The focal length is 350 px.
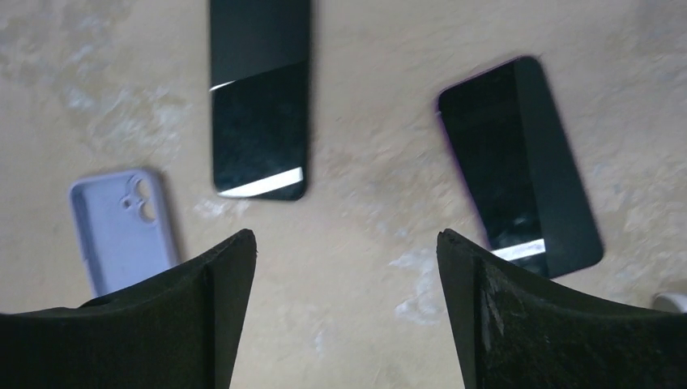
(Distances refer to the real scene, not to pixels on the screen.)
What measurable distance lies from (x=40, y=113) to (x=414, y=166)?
0.290 m

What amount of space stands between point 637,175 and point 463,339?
0.650 ft

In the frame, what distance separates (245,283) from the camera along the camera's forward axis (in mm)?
136

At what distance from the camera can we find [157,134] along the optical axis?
0.262 metres

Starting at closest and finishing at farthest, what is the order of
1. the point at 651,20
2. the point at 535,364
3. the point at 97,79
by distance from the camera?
1. the point at 535,364
2. the point at 651,20
3. the point at 97,79

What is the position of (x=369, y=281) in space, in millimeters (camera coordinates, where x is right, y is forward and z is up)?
(15, 260, -60)

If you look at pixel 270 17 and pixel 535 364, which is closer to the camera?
pixel 535 364

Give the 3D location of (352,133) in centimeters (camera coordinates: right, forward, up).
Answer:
(0.2, 24.5, 4.7)

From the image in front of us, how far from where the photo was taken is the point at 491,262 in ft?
0.340

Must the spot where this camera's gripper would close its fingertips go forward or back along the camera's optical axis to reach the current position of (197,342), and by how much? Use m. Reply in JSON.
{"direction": "back", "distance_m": 0.057}

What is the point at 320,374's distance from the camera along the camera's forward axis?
277 millimetres

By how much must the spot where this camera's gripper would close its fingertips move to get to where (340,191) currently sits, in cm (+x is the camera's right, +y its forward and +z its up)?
(-0.5, 10.3, 2.1)

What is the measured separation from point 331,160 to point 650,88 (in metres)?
0.209

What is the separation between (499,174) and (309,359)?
0.649ft

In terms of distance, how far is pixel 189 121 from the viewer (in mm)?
257

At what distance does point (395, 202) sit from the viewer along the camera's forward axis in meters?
0.249

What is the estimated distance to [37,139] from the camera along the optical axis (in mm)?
274

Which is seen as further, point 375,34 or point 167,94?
point 167,94

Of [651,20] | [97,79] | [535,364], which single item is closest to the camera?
[535,364]

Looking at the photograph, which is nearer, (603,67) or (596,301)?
(596,301)

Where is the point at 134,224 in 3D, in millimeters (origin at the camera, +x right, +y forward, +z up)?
(-168, 273, -19)

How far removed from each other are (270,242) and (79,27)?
0.212m

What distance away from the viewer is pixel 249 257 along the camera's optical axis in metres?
0.141

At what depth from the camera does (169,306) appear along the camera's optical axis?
79 mm

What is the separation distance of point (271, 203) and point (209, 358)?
0.166 meters

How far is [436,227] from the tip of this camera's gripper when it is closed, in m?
0.117

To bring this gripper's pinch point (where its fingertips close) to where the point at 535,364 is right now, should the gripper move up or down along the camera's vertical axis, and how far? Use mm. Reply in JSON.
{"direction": "down", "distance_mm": 19}
